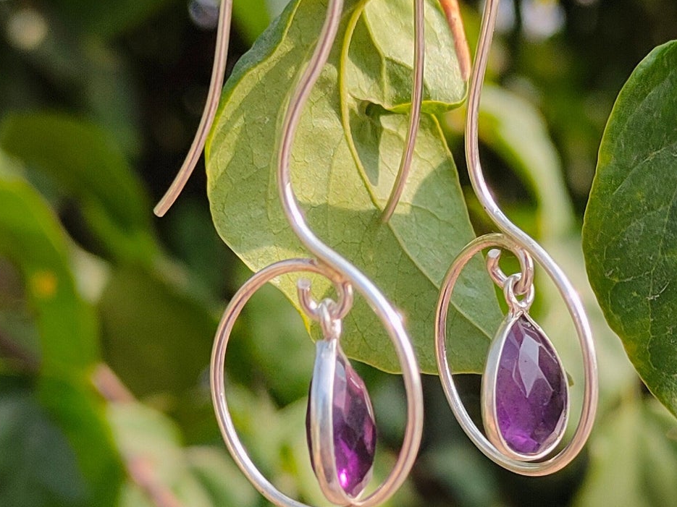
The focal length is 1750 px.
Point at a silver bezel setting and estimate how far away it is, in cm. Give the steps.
Pixel: (326, 423)
Edge pixels: (320, 339), (329, 501)
Size in the image = √((329 - 320)² + (501 - 339)²) = 162 px
True size ≈ 1.3 cm
Distance from the camera = focal length × true size / size in the image = 1750 × 1.3 / 162 = 14.0 cm
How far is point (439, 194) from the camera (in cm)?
15.4
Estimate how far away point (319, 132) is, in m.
0.149
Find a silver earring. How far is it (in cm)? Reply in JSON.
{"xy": [331, 363], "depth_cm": 13.7}
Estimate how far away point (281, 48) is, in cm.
14.3
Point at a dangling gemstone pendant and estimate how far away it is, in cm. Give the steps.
Pixel: (339, 424)
Edge pixels: (331, 338), (346, 504)
Size in the image = √((346 - 331)² + (504 - 338)²) = 167 px
True size ≈ 1.3 cm
Distance from the camera = focal length × true size / size in the image = 1750 × 1.3 / 167 = 13.6 cm
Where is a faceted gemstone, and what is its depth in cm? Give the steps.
Pixel: (529, 388)
Edge pixels: (526, 314), (531, 453)
Size in the image = √((531 - 526)² + (453 - 314)²) = 139 px
True size ≈ 1.2 cm
Distance from the camera = focal length × true size / size in the image = 1750 × 1.2 / 139 = 15.1 cm
